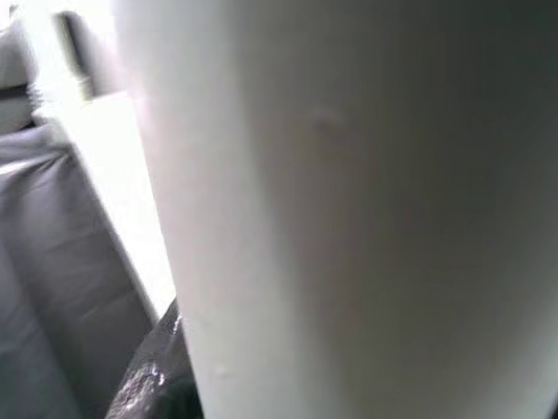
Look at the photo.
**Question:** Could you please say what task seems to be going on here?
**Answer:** The task isn't clear, as a blurry, pale surface very close to the camera blocks most of the view.

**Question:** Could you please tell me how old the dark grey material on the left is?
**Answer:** Can't tell from the photo.

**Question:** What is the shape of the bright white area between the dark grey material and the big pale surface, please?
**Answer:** A slanted, narrowing strip.

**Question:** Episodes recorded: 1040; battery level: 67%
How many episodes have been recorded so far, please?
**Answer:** So far, 1040 episodes have been recorded.

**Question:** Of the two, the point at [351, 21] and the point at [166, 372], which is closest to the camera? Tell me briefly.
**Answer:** Closer: the point at [351, 21]

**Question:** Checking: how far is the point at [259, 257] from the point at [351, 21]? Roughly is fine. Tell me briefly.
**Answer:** Just about 3 centimetres.

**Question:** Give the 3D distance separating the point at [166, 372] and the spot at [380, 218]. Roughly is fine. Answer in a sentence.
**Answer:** That's roughly 4 centimetres.

